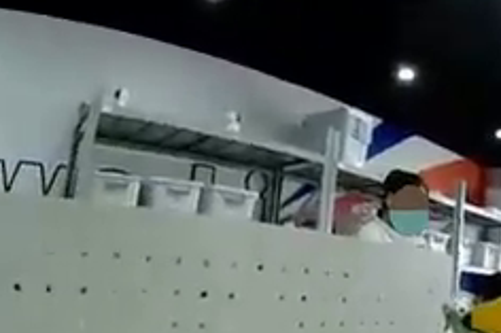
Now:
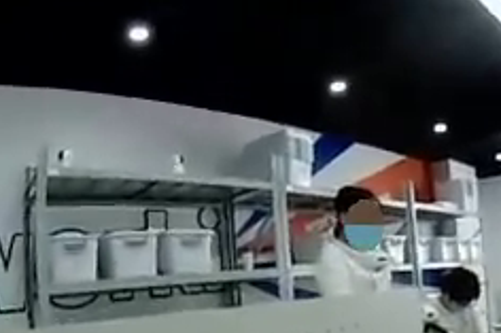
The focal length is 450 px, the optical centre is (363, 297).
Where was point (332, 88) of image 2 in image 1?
[399, 74]
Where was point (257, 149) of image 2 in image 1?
[316, 123]
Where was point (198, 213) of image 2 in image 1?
[247, 175]
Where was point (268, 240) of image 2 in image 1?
[311, 214]
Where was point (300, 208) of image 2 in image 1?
[349, 190]
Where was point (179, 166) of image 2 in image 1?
[234, 124]
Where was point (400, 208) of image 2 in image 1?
[448, 207]
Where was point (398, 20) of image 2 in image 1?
[474, 16]
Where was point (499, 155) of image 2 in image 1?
out of view
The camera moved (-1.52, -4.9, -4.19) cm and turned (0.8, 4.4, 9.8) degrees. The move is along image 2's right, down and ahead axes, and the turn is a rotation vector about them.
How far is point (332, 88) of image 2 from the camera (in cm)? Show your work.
Match in image 1: (399, 74)
Lens distortion: too large to triangulate
Depth by eye ≈ 351.8 cm
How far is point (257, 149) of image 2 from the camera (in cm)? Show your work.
Match in image 1: (316, 123)
Lens distortion: too large to triangulate
Depth by eye ≈ 307.4 cm
